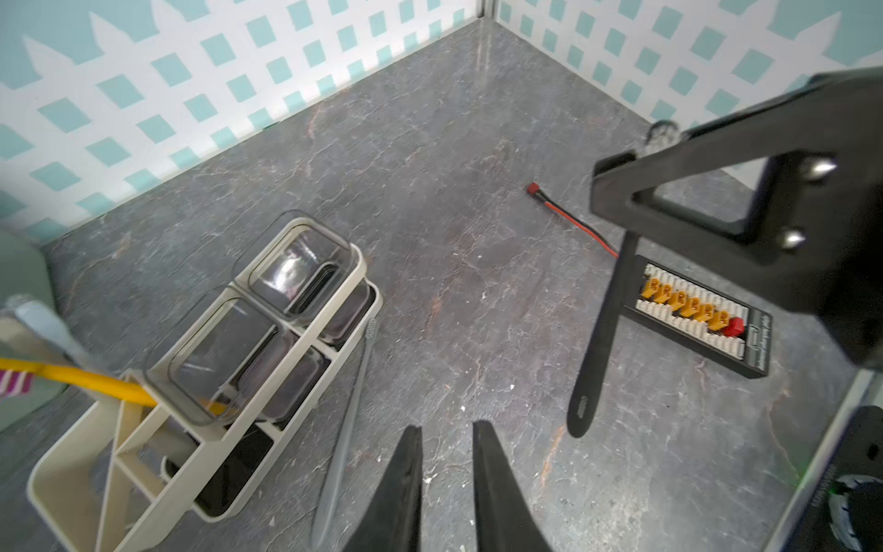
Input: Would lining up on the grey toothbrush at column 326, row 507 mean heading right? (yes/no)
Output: no
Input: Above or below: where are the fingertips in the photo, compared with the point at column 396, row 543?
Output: above
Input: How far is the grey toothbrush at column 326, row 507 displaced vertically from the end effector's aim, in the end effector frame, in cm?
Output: down by 20.3 cm
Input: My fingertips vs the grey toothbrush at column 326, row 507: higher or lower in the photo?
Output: higher
